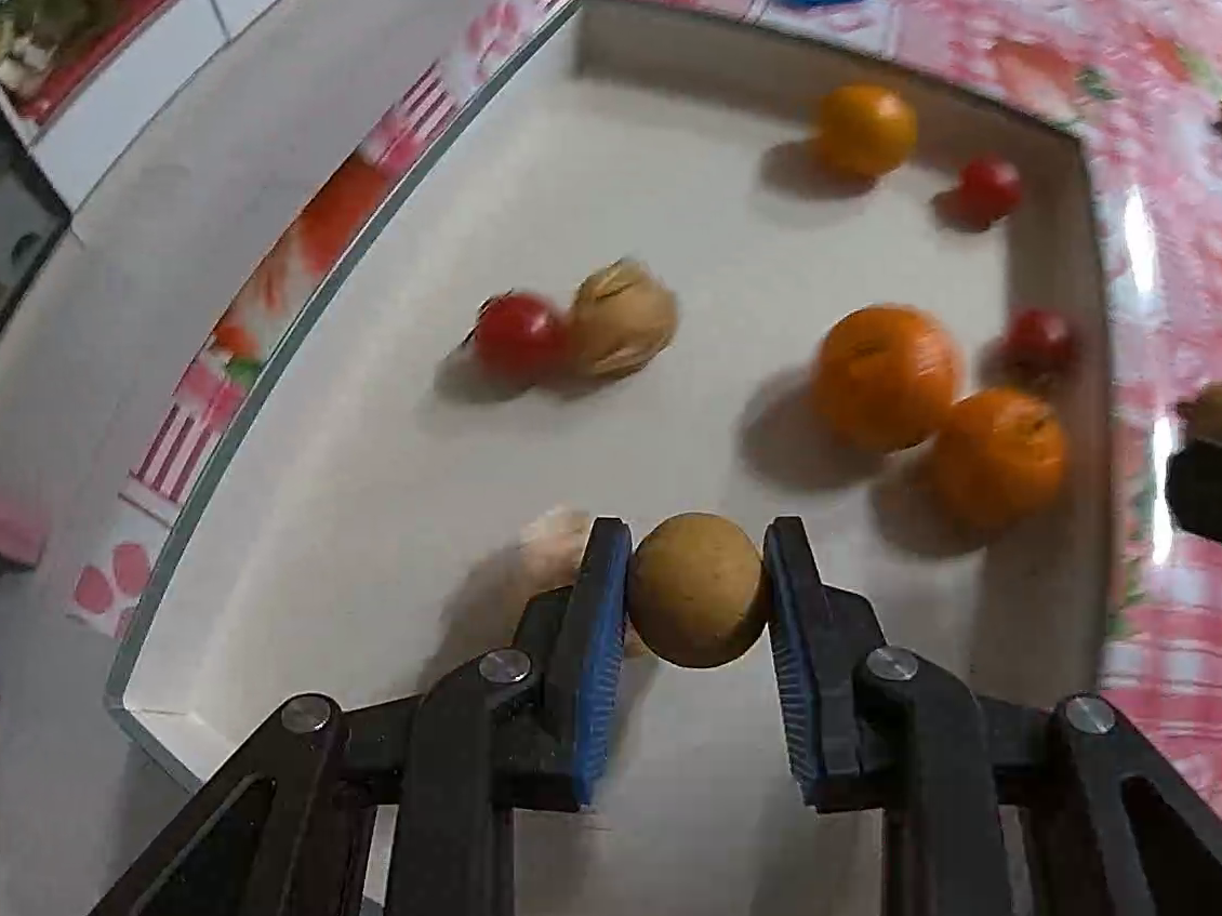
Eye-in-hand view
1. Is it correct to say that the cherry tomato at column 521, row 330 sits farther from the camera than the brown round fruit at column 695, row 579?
yes
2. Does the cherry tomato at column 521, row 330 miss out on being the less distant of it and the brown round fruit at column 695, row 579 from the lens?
yes
